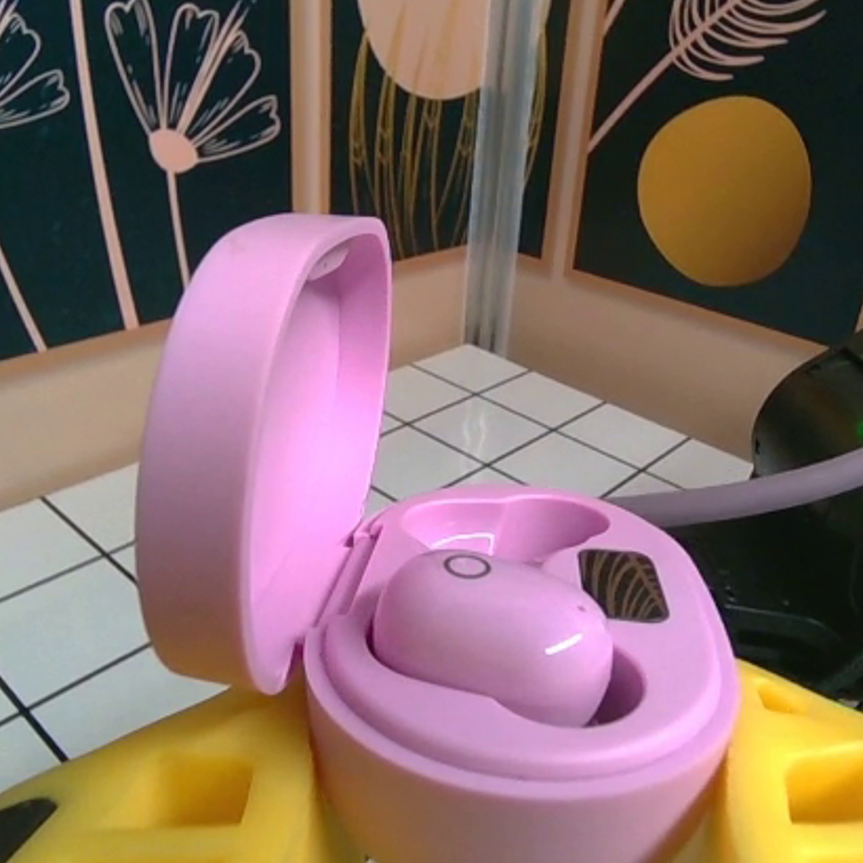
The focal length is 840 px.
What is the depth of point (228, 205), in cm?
69.4
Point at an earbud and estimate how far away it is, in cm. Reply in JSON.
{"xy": [504, 630], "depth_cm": 6.8}
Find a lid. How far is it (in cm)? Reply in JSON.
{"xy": [259, 436], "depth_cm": 5.9}
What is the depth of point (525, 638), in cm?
6.8
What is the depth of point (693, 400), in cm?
88.1
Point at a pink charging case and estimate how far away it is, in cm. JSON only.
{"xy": [499, 809], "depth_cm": 6.0}
